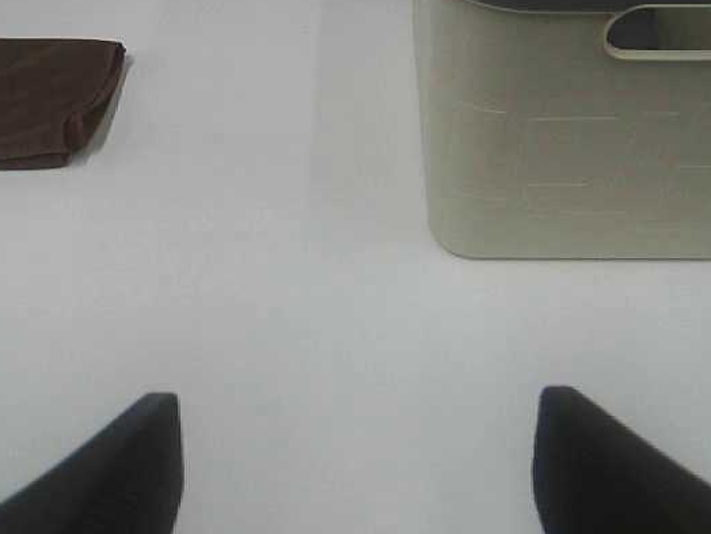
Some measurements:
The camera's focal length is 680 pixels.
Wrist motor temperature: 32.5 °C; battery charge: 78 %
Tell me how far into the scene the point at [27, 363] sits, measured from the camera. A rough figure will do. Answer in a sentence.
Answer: The image puts the point at [27, 363] at a depth of 0.41 m.
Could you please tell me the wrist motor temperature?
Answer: The wrist motor temperature is 32.5 °C.
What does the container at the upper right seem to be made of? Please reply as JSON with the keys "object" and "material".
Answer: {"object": "container", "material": "plastic"}
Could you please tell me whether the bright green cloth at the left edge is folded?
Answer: The cloth does look folded, but it is brown rather than bright green.
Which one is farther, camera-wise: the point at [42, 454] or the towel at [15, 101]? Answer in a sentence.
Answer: Of the point at [42, 454] and the towel at [15, 101], the more distant from the viewpoint is the towel at [15, 101].
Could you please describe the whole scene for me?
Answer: The view looks down on a plain, pale surface that is mostly empty. A folded brown cloth lies at the upper left, and part of a beige bin with a cut-out handle is at the upper right. Two dark gripper fingers reach in from the bottom edge.
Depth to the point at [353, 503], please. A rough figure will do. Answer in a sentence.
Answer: Along the camera's viewing axis, the point at [353, 503] is 0.36 m out.
